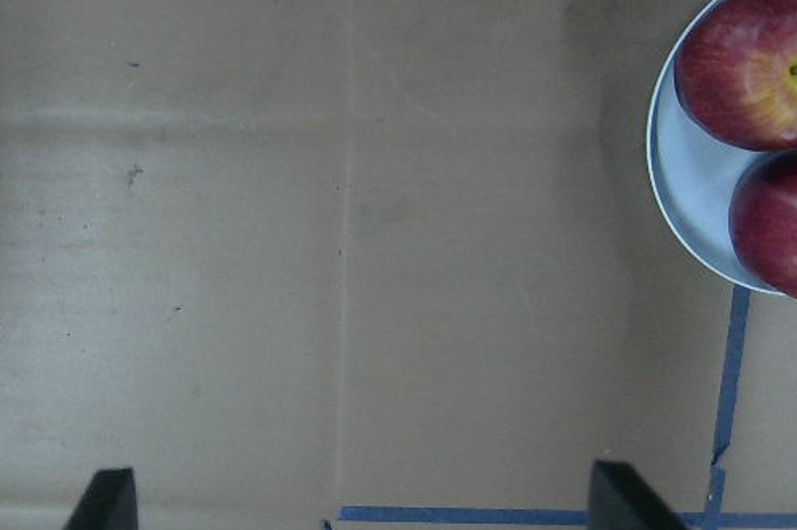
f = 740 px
Decreasing the gripper's distance from the plate at (695, 171) requires a lateral move to the right.
From the jaws, the apple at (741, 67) is off to the right as seen in the photo.
The way the apple must go, vertically in the frame, to land at the plate at (695, 171) is down.
